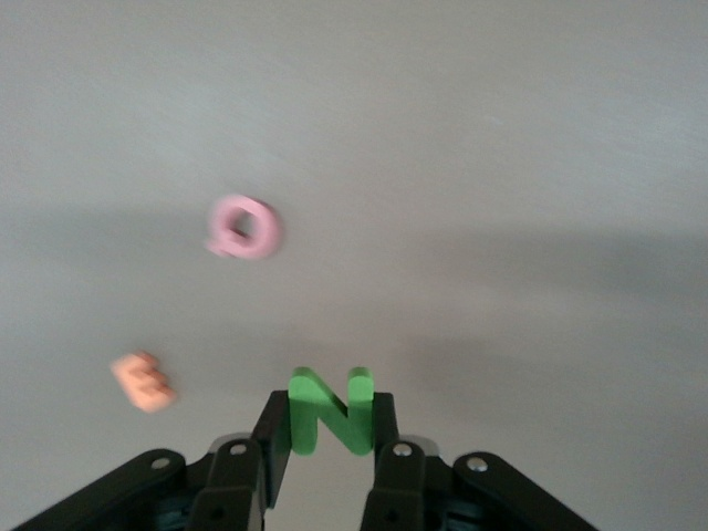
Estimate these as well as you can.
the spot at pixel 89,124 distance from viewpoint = 0.238 meters
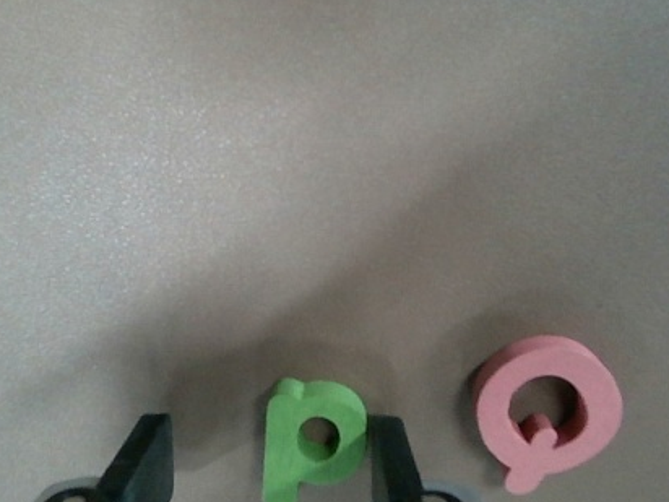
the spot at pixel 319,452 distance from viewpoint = 0.156 meters
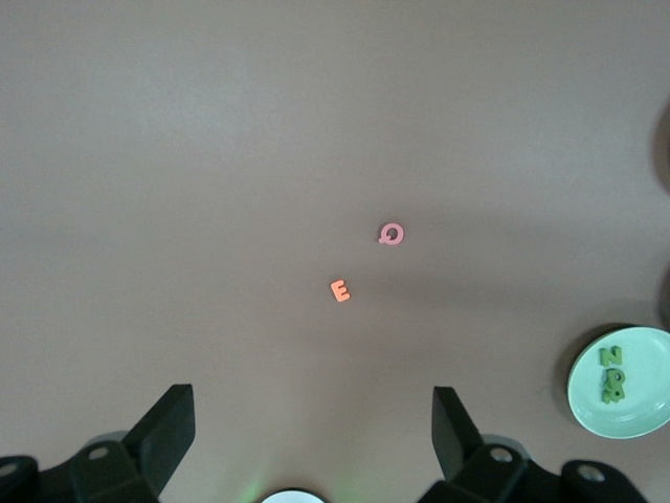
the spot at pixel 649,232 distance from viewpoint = 0.617 meters
